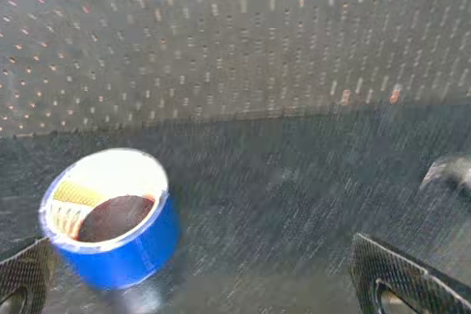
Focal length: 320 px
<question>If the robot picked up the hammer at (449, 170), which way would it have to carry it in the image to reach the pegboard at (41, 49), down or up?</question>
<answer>Up.</answer>
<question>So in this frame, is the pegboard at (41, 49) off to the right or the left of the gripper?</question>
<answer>Left.</answer>
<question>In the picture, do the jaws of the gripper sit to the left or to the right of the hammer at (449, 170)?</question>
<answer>Left.</answer>
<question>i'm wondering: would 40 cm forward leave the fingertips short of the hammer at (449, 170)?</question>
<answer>No.</answer>
